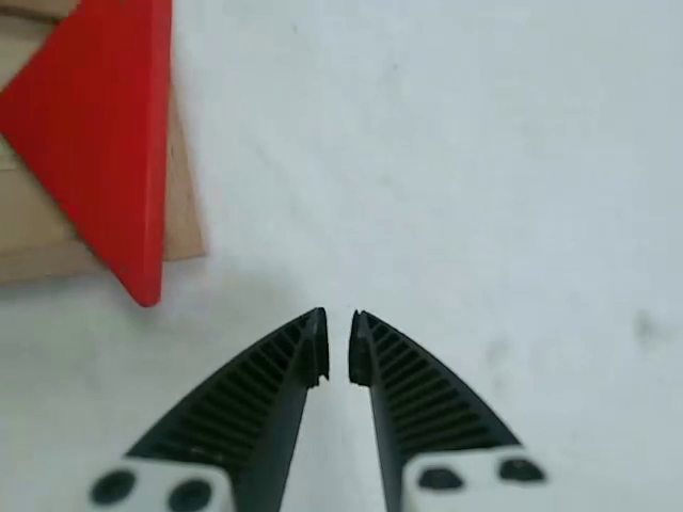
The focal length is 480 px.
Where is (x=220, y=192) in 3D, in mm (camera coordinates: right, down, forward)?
(-41, -19, 145)

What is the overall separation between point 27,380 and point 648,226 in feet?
0.665

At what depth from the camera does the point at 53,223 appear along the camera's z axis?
0.139m

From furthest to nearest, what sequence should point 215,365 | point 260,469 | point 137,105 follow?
point 215,365 > point 137,105 > point 260,469

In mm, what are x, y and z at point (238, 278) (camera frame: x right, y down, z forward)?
(-36, 7, 149)

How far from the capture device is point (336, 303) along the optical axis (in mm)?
153

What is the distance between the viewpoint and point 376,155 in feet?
0.485

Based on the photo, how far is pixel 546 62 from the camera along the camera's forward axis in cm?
15.3

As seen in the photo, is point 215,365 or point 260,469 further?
point 215,365

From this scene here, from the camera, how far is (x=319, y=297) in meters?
0.152

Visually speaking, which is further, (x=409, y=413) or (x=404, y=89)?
(x=404, y=89)

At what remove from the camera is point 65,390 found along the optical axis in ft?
0.485

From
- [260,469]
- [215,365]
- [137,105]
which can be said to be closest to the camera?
[260,469]

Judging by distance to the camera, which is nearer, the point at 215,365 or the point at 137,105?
the point at 137,105

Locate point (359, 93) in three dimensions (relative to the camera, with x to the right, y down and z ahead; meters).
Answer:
(0.001, -0.049, 0.145)

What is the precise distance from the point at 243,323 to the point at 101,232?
4.8cm

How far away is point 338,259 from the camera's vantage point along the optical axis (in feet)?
0.496

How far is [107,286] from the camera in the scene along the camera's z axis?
0.146m

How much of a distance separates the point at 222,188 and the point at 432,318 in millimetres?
78

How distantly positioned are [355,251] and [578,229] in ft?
0.241

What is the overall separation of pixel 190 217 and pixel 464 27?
4.00 inches

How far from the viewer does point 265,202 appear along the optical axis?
0.146 meters
